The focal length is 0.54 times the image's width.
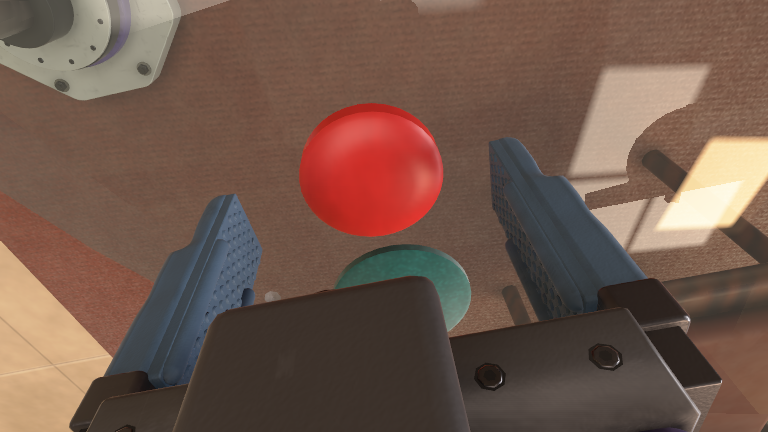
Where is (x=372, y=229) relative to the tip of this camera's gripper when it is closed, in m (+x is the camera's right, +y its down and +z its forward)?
(0.001, 0.012, 0.017)

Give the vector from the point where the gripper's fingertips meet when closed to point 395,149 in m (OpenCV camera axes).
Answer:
(0.010, -0.018, -0.005)

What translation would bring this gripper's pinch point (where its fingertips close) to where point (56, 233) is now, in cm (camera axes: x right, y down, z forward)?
(-81.5, 5.0, 90.3)

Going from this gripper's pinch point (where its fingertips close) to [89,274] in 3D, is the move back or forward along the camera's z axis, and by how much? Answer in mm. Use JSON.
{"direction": "forward", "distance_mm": 987}

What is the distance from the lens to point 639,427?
57 mm

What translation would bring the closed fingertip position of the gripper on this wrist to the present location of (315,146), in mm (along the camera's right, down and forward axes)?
(-19, -19, -5)

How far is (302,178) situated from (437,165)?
5.1cm

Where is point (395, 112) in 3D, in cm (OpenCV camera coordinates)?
(0.4, -3.7, 15.2)

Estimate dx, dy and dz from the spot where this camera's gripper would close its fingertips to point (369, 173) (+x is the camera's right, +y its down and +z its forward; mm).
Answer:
(1, -9, -1)

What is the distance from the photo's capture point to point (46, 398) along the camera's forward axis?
4.797 ft

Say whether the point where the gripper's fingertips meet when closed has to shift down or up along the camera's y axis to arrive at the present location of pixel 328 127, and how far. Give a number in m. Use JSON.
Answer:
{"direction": "up", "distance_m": 0.025}

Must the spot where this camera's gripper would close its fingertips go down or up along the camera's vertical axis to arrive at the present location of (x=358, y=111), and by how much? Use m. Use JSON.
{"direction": "up", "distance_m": 0.030}

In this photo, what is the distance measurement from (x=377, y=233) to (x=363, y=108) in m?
0.05

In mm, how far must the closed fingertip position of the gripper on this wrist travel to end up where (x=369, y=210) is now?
10

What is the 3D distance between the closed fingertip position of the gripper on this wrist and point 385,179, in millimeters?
10

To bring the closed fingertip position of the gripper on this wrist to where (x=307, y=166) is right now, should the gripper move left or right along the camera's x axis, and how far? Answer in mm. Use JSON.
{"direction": "left", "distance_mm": 22}

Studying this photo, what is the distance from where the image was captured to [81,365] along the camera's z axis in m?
1.37

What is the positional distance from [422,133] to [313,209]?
0.173ft

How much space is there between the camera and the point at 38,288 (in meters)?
1.17

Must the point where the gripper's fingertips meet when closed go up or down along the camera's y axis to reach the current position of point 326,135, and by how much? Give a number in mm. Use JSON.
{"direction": "up", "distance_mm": 22}
